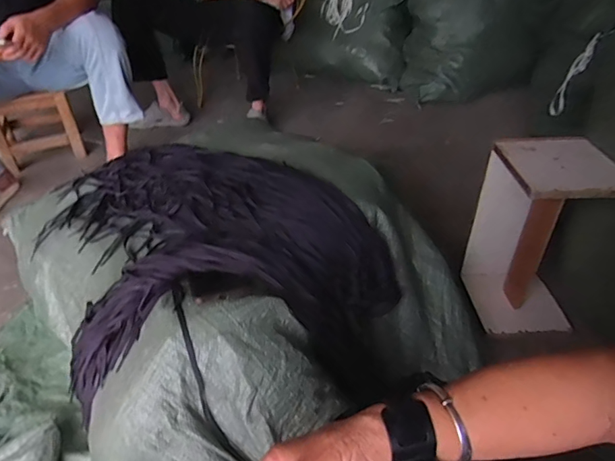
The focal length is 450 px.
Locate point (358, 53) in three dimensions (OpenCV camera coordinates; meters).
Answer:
(0.298, -1.035, 2.606)

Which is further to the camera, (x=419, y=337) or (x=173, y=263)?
(x=419, y=337)

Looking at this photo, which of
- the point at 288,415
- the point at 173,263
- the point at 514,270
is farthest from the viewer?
the point at 514,270

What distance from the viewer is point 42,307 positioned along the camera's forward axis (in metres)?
0.893

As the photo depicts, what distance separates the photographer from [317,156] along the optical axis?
1031mm

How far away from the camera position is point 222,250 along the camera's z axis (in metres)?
0.709

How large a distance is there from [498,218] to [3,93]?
1.723 metres

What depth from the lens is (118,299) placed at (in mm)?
687

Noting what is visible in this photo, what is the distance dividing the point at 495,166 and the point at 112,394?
0.884 metres

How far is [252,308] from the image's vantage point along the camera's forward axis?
0.653 m

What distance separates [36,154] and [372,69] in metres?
1.809

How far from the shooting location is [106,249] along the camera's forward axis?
0.847 m

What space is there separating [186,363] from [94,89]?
124.9 cm

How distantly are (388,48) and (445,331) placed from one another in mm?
2111

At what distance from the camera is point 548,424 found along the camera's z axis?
0.339 meters

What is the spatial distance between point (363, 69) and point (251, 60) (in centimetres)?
101.3

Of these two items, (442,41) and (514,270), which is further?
(442,41)

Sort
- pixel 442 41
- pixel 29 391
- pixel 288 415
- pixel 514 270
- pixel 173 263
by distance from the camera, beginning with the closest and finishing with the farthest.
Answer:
1. pixel 288 415
2. pixel 173 263
3. pixel 29 391
4. pixel 514 270
5. pixel 442 41

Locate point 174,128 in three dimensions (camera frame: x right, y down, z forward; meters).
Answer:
(-0.639, -0.493, 2.155)

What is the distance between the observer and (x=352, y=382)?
2.398 ft

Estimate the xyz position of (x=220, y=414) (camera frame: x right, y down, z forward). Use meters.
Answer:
(-0.118, 0.252, 0.613)

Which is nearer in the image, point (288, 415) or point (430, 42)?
point (288, 415)

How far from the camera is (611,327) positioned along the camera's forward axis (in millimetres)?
999
